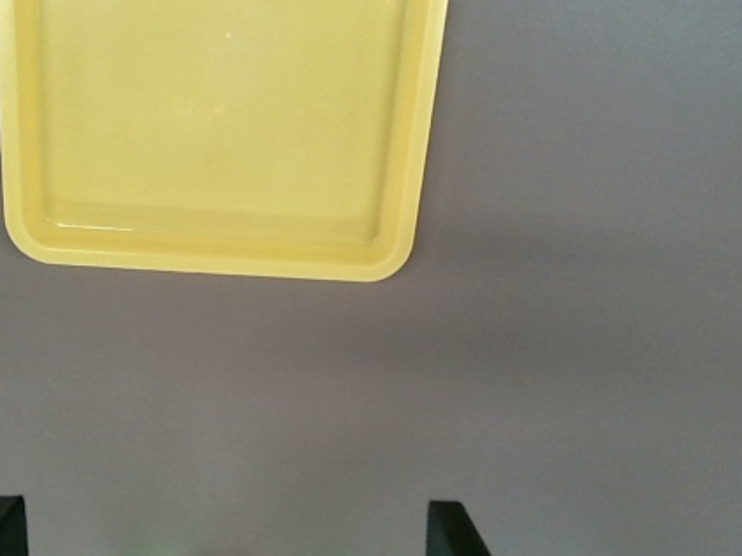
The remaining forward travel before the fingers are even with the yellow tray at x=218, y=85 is 402 millimetres.
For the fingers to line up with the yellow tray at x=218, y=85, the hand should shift 35 millimetres left.
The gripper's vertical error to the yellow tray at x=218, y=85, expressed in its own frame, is 161 millimetres up.
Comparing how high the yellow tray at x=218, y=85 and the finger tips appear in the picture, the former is higher.
